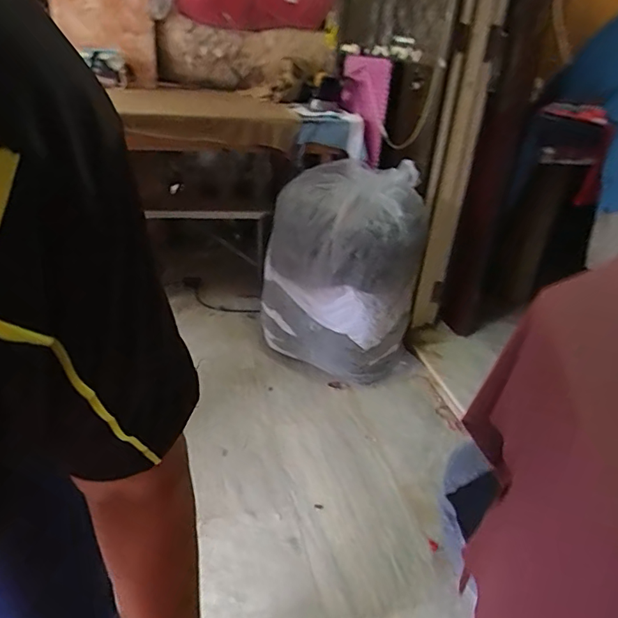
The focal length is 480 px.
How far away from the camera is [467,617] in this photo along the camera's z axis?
39.46 inches

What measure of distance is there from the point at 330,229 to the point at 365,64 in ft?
2.23

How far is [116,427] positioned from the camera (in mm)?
215

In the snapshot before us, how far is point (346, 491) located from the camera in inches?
50.32

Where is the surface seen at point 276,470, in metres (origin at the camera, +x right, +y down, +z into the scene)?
(-0.091, 0.448, 1.334)

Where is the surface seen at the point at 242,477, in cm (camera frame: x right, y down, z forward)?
(-17.8, 45.4, 129.5)

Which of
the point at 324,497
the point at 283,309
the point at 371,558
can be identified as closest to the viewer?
the point at 371,558

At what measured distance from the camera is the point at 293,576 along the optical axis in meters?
1.07

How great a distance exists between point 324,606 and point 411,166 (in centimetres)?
129.3

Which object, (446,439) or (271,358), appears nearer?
(446,439)

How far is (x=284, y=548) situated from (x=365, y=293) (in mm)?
732

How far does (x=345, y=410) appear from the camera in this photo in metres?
1.55

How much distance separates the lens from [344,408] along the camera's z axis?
1.56 meters

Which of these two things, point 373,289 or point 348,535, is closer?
point 348,535

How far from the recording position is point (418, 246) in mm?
1401

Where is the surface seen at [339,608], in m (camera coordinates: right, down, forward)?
(0.064, 0.630, 1.011)

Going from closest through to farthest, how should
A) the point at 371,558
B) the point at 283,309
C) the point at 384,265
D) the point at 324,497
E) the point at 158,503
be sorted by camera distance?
the point at 158,503, the point at 371,558, the point at 324,497, the point at 384,265, the point at 283,309

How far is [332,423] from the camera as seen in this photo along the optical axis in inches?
59.09

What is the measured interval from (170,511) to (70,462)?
0.15 meters

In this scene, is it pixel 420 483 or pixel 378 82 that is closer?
pixel 420 483

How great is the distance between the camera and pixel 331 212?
1503 millimetres

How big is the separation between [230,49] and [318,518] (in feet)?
6.48

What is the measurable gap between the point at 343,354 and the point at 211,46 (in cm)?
154.6
